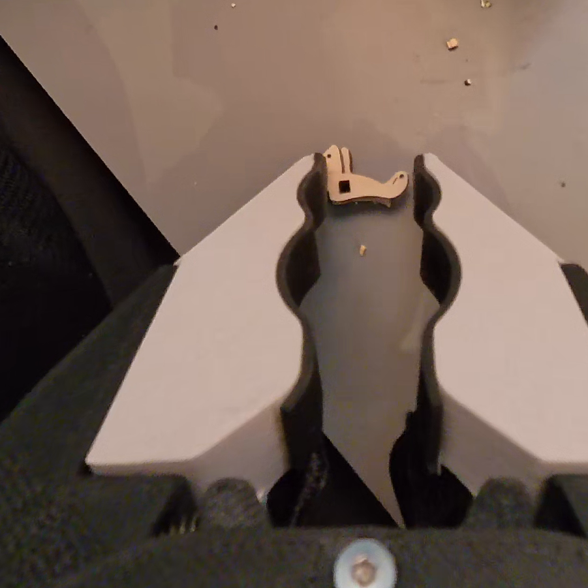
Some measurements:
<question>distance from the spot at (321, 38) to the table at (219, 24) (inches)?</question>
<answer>It's about 1.4 in.</answer>
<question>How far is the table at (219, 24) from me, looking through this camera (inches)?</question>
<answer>Roughly 6.7 in.</answer>
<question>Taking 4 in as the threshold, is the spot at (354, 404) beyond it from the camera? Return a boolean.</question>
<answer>true</answer>
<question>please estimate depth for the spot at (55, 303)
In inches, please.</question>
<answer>It's 6.5 in away.</answer>
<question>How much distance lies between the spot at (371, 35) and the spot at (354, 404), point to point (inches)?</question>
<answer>That's roughly 4.4 in.</answer>
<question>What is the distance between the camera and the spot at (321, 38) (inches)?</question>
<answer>Depth: 6.2 in.</answer>
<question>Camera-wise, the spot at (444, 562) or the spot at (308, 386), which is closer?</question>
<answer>The spot at (444, 562) is in front.</answer>
